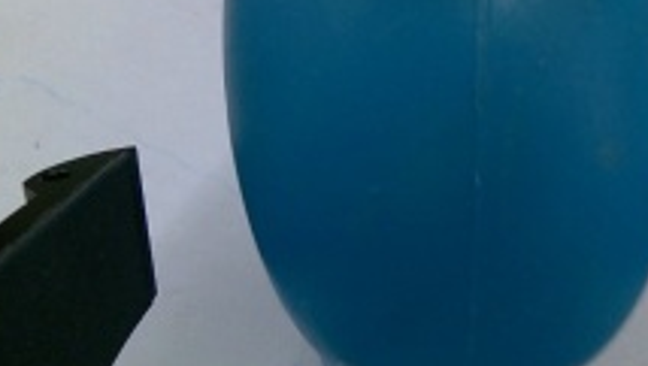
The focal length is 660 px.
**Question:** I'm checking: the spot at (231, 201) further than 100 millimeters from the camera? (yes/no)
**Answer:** yes

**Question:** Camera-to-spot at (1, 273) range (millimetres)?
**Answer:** 69 millimeters

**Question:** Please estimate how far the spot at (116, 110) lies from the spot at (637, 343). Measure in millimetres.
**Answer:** 203 millimeters

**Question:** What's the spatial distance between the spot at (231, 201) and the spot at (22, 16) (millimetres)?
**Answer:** 126 millimeters

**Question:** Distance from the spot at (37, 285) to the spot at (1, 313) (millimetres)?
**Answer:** 6 millimeters

